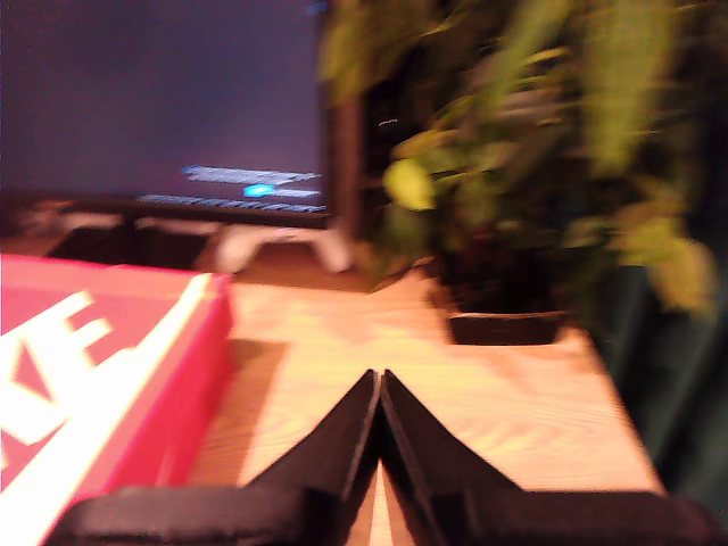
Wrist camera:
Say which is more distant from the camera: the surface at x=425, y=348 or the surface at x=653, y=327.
the surface at x=653, y=327
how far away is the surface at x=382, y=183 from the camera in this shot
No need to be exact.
56 cm
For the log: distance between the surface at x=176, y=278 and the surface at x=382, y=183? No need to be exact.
24 cm
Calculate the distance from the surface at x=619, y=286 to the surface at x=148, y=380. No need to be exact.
53 cm
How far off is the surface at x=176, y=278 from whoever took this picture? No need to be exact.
42 cm
